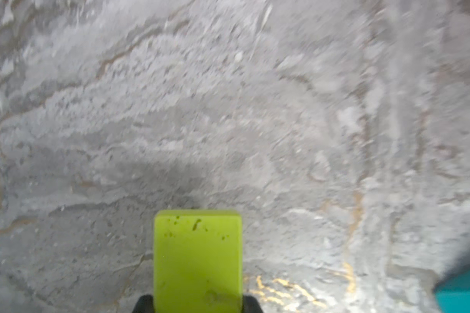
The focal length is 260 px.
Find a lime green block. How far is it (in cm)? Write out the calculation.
Pixel: (196, 235)
Edge pixels: (154, 309), (240, 309)
Apparent size = 240 − 154 = 86 px
Physical size ≈ 2.7 cm
Distance from the camera = focal length × physical size ÷ apparent size = 260 × 2.7 ÷ 86 = 8.2 cm
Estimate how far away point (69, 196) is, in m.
0.13
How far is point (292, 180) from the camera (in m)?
0.13
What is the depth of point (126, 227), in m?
0.13
